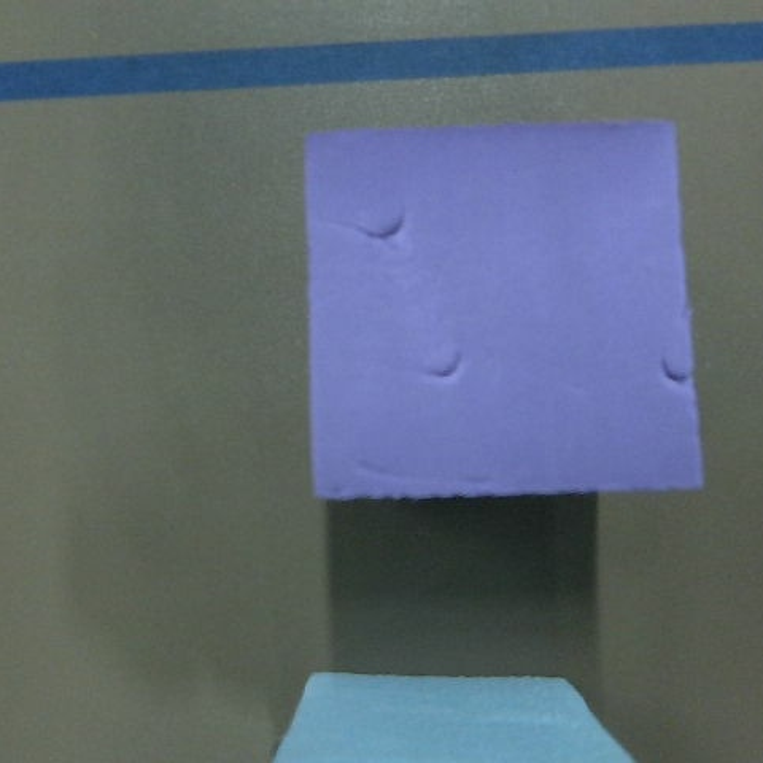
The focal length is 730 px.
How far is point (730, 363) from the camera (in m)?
0.17
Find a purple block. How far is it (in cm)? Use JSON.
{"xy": [501, 313], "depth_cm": 11.7}
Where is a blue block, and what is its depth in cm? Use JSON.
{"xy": [353, 719], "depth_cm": 13.4}
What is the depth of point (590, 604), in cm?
17.1
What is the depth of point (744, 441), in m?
0.17
